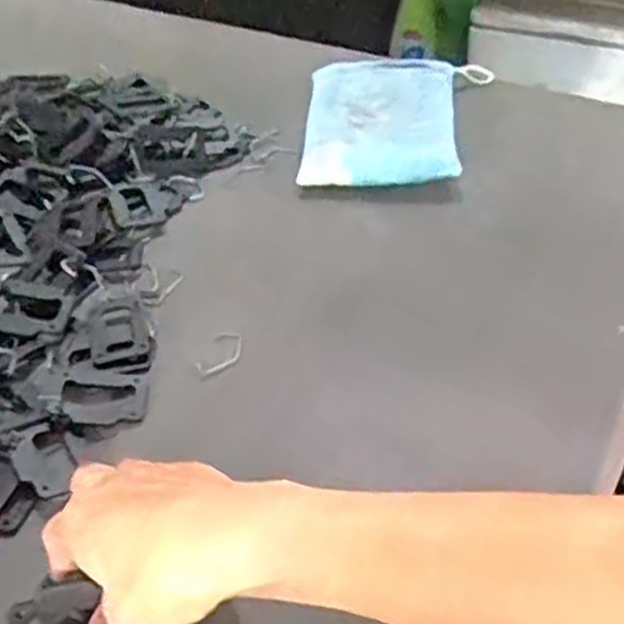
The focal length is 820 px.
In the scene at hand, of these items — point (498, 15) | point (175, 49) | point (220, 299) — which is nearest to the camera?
point (220, 299)

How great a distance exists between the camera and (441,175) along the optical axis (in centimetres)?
60.3

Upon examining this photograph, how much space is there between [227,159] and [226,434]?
22.9 cm

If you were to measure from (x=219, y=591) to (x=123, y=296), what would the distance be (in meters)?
0.284

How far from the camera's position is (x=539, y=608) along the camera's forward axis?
27.5cm

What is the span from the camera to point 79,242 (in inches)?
22.50

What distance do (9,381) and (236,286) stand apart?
0.153m

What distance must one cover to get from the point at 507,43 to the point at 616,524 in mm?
1529

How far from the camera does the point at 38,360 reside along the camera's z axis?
0.504m

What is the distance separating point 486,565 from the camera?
0.926ft

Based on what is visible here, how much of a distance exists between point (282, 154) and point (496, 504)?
41.9 cm

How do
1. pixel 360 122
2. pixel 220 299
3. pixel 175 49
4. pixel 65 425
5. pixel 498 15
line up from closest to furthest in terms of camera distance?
pixel 65 425 < pixel 220 299 < pixel 360 122 < pixel 175 49 < pixel 498 15

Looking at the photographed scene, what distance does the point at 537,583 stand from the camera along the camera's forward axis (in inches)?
10.88

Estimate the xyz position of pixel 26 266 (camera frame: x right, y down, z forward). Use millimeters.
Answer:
(-192, -30, 571)

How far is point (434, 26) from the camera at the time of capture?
173.1cm

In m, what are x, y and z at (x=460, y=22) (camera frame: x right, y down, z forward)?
(0.296, -0.572, 1.631)

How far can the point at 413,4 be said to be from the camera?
5.780 ft

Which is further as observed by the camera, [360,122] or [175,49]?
[175,49]

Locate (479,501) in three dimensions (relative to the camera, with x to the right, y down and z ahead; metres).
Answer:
(0.062, 0.070, 0.296)

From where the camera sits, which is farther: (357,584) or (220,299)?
(220,299)

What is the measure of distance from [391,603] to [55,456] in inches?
9.12

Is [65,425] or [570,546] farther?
[65,425]

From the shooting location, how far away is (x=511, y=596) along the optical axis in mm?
279
